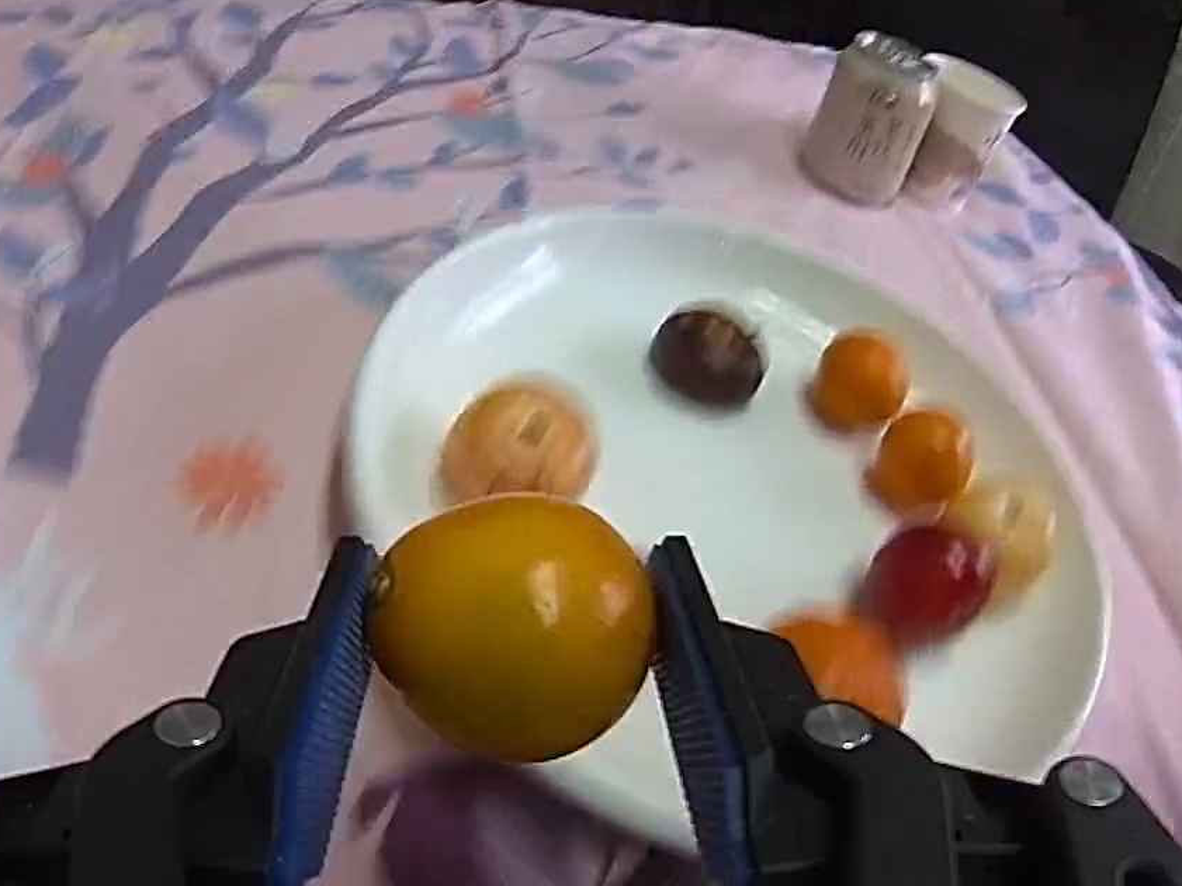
Prompt: Tap the paper cup on its side farthest from the yellow fruit @ (509,619). Does it scoot right or left as the camera sees it?
Response: Left.

Prompt: After rotating the image 360 degrees, does the paper cup appear to the left of the yellow fruit @ (509,619)?
Response: No.

Prompt: If a ripple spread out evenly in all directions from the camera, which object would it pass second, the paper cup or the yellow fruit @ (509,619)?
Response: The paper cup.

Prompt: If the image is covered over from the top downward, is the paper cup hidden before the yellow fruit @ (509,619)?
Response: Yes.

Prompt: In image coordinates where y increases downward, which object has the smaller y value: the yellow fruit @ (509,619) or the paper cup?
Response: The paper cup.

Prompt: A robot reported the dark fruit @ (931,575) as the less distant object compared with the paper cup. Was that report accurate?
Response: Yes.

